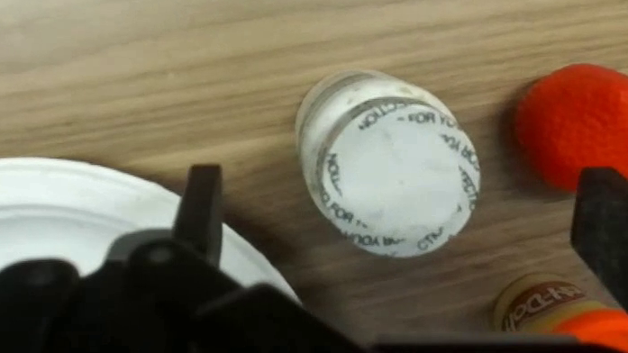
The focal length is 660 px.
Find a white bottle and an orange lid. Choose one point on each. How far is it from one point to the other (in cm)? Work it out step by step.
White bottle: pixel (391, 168), depth ≈ 16.2 cm
Orange lid: pixel (607, 329), depth ≈ 19.8 cm
Difference across the image ≈ 8.8 cm
Depth difference = 19.8 − 16.2 = 3.6 cm
Distance = √(difference across the image² + depth difference²) = √(8.8² + 3.6²) = 9.5 cm
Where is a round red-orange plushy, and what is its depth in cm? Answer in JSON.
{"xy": [591, 122], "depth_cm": 20.5}
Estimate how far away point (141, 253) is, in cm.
11.4
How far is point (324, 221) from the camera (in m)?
0.25
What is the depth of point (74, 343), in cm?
10.3
